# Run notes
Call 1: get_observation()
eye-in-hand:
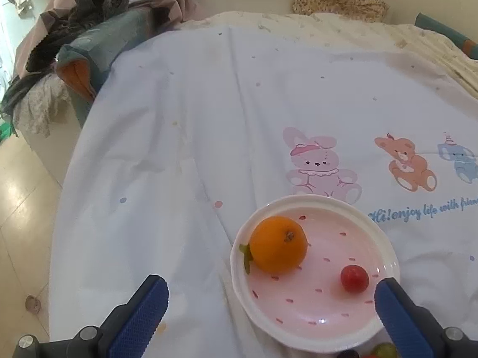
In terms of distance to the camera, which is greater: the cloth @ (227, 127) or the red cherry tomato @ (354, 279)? The cloth
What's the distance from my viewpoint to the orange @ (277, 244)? 25.9 cm
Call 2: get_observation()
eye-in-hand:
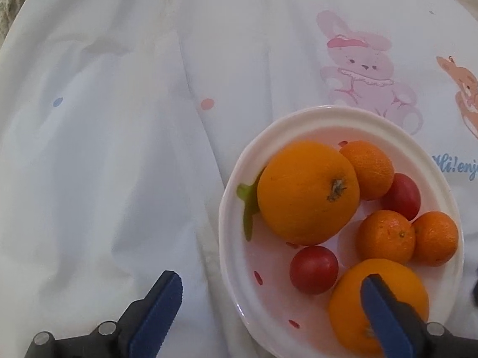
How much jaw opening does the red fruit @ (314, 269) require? 3.1 cm
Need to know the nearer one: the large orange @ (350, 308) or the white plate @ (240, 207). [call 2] The large orange
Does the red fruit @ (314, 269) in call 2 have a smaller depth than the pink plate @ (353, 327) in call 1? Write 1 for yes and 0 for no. 1
